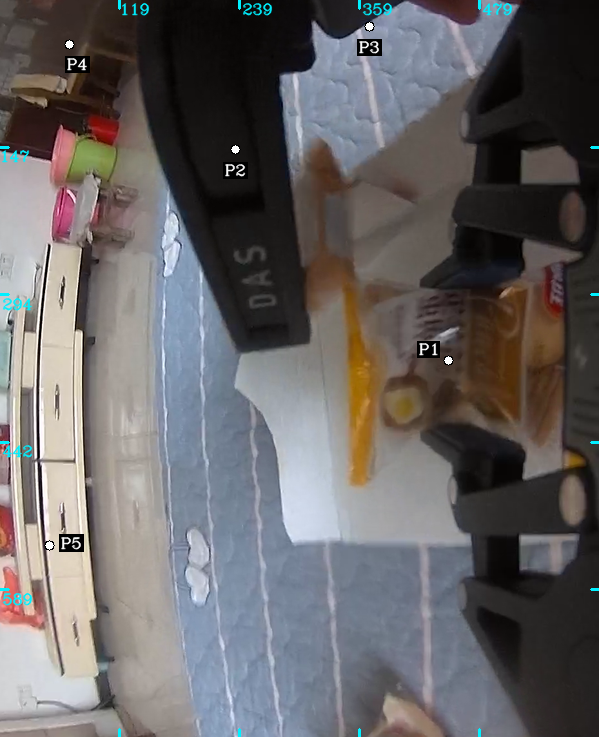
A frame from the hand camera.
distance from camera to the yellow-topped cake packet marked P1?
Approx. 13.0 cm
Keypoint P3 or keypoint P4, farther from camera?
Keypoint P4
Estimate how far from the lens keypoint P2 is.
Approx. 7.4 cm
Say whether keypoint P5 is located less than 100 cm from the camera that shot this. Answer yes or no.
No
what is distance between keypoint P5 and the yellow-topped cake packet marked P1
Approx. 236.1 cm
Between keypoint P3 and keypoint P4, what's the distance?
Approx. 343.3 cm
